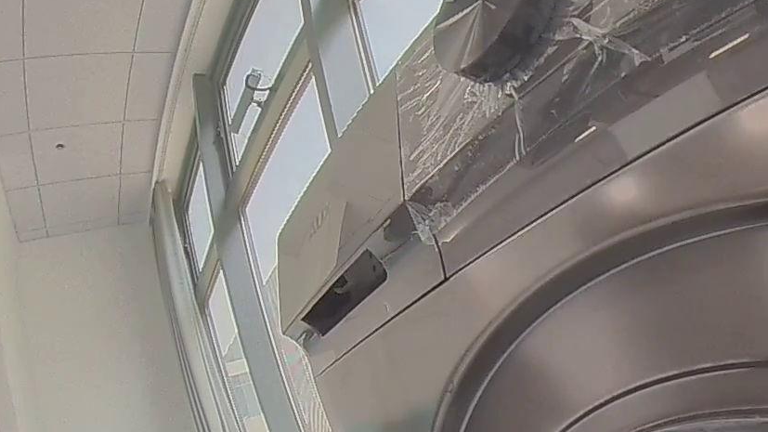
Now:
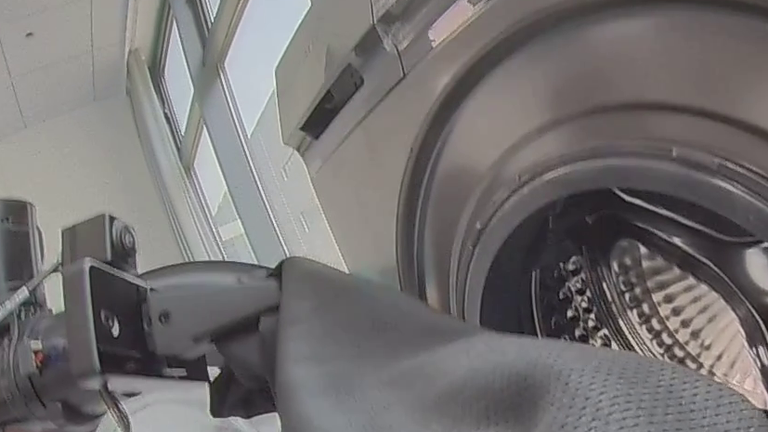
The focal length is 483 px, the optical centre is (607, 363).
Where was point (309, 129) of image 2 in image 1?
[314, 320]
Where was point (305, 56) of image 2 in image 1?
[315, 225]
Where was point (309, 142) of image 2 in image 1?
[314, 336]
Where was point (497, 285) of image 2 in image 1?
out of view
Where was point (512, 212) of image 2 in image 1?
out of view
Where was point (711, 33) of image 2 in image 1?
out of view
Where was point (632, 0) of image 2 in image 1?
out of view
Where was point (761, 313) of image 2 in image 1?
out of view
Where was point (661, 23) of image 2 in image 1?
out of view
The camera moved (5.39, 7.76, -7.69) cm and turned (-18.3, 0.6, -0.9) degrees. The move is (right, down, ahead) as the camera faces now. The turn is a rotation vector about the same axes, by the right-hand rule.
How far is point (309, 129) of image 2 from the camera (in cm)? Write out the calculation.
Match in image 1: (314, 320)
Lens distortion: too large to triangulate
Estimated depth ≈ 35.2 cm
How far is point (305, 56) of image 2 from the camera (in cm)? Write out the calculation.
Match in image 1: (315, 225)
Lens distortion: too large to triangulate
Estimated depth ≈ 31.6 cm
